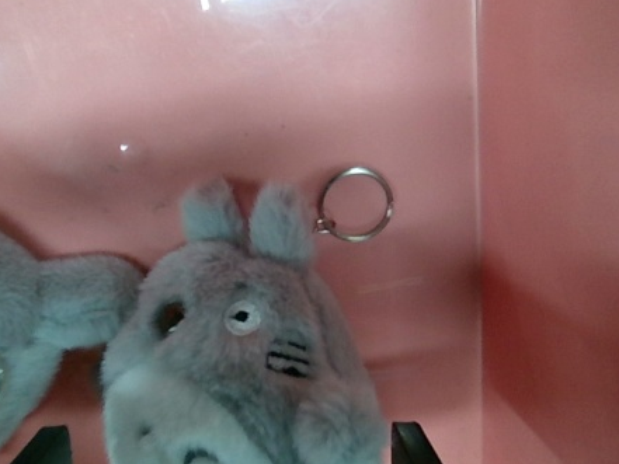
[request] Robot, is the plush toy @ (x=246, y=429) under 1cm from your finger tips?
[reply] no
